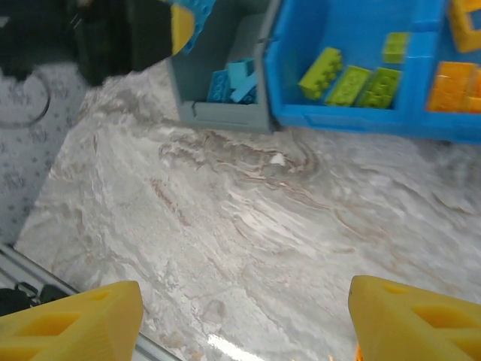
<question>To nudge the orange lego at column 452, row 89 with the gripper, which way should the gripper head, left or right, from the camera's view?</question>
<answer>Right</answer>
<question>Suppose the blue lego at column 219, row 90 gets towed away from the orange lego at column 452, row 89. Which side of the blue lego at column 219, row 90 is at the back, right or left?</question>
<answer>Right</answer>
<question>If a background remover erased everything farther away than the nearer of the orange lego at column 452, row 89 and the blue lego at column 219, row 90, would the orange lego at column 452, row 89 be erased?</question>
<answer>No</answer>
